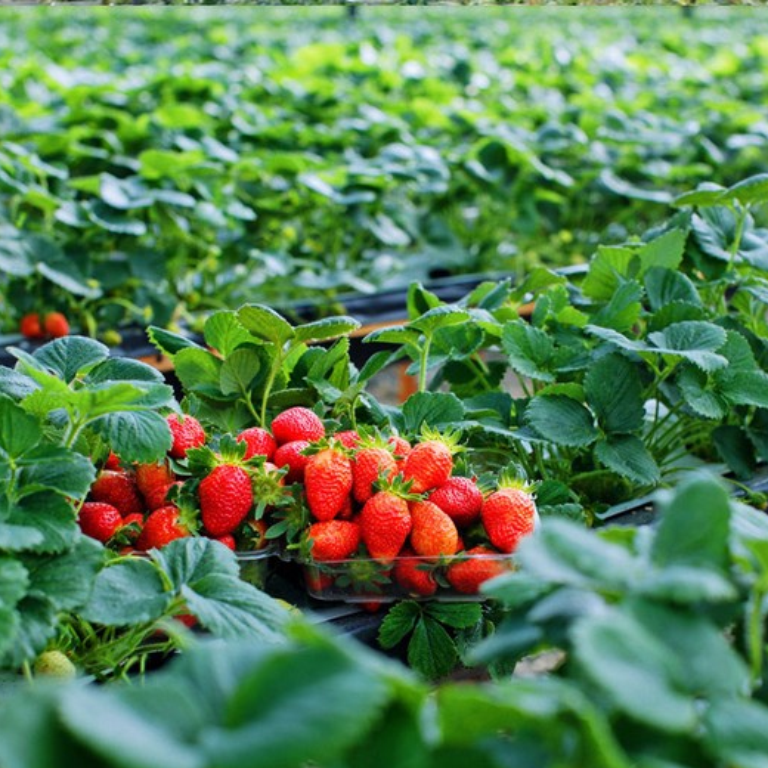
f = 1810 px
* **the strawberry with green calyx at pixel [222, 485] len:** 5.5 centimeters
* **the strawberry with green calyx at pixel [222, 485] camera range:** 104.8 centimeters
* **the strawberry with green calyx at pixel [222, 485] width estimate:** 3.2 centimeters
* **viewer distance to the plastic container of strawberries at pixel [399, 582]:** 105.5 centimeters
